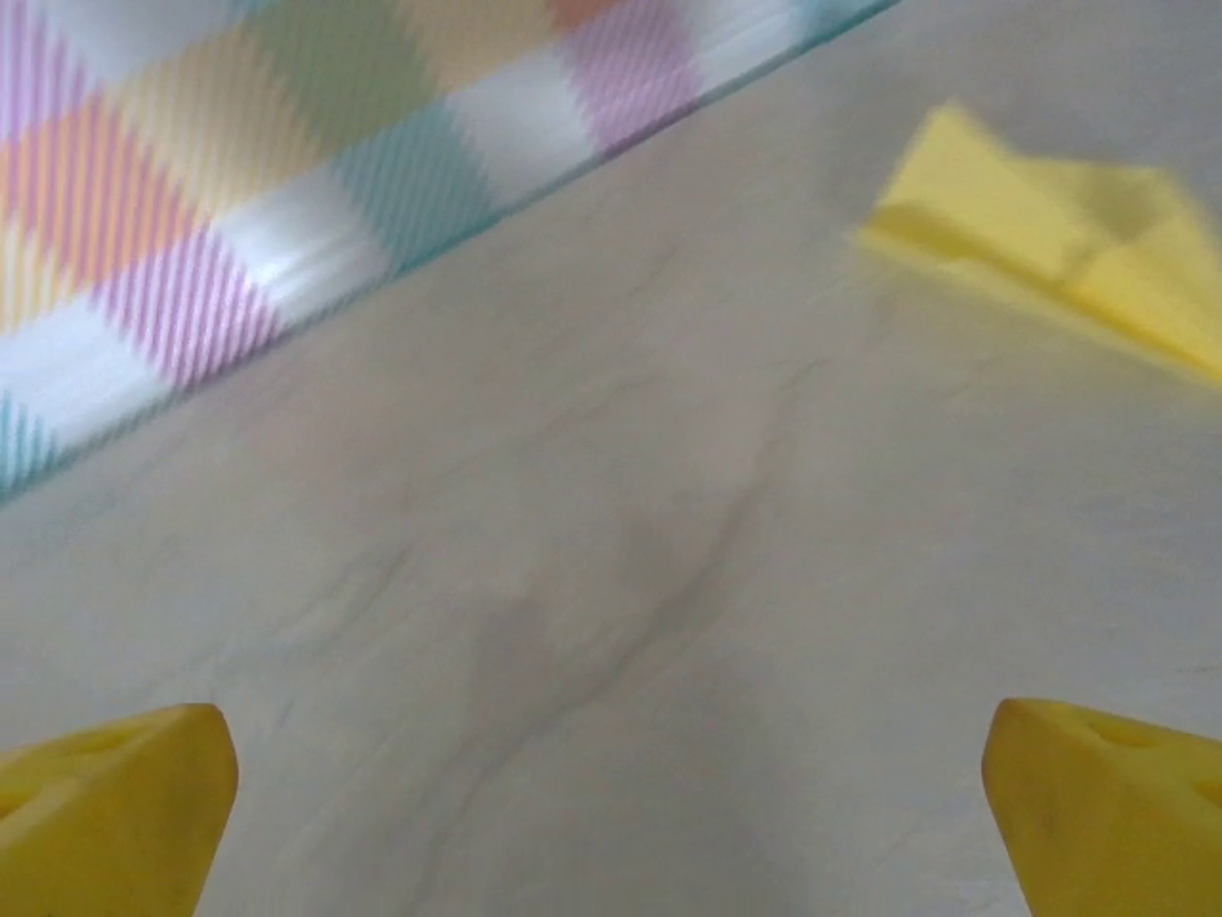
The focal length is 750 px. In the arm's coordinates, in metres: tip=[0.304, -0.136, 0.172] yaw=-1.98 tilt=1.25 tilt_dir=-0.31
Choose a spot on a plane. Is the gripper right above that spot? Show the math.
Plane: at (1070, 220)
Spot straight below the gripper: below the picture
Gap right in the picture ≈ 0.162 m
Gap up in the picture ≈ 0.230 m
Picture right, in the arm's axes = (cos(yaw), sin(yaw)) = (cos(-1.98), sin(-1.98)) = (-0.398, -0.917)
Picture up, in the arm's axes = (-sin(yaw), cos(yaw)) = (0.917, -0.398)
Move = gap right × picture right + gap up × picture up = 0.162 × (-0.398, -0.917) + 0.230 × (0.917, -0.398) = (0.146, -0.240) m
New position = tip + move = (0.304, -0.136) + (0.146, -0.240) = (0.450, -0.376) m
Length of the move = √(0.146² + (-0.240)²) = 0.281 m
Lined up (within 0.02 m)? 0.281 ≥ 0.02, so no
